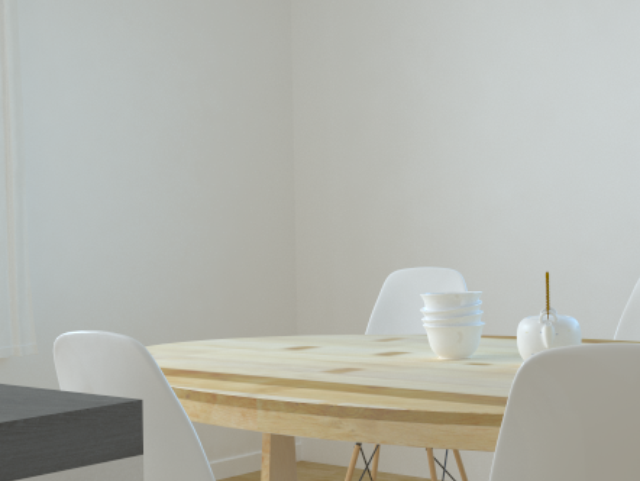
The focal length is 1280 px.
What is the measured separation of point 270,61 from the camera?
569 centimetres

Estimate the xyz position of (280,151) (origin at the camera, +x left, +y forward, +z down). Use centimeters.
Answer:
(17, 573, -40)

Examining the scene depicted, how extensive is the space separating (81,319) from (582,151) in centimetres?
199

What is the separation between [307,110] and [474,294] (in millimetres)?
2780

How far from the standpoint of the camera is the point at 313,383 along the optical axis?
2.76 m

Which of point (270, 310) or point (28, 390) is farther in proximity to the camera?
point (270, 310)

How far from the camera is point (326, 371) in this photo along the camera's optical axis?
296cm

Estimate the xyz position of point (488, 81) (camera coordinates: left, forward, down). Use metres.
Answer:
(-0.66, 4.98, -0.62)

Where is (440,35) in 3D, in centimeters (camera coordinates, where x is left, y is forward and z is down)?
(-49, 515, -83)

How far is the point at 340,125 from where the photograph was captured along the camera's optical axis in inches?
219

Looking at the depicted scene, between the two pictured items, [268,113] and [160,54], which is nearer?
[160,54]

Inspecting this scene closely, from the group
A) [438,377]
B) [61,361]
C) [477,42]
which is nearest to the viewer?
[61,361]

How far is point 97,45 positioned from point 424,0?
1.31m

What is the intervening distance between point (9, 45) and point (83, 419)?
3.98 meters

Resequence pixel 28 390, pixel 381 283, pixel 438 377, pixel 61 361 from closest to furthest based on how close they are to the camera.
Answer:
pixel 28 390
pixel 61 361
pixel 438 377
pixel 381 283

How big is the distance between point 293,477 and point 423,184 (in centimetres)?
204

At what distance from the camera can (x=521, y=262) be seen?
16.1 feet

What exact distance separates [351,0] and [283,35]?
40 cm

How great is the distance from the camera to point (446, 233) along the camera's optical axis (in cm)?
517

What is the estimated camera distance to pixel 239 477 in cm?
551

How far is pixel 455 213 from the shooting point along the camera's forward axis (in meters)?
5.13

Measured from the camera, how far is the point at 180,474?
7.05 ft

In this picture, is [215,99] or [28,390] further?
[215,99]
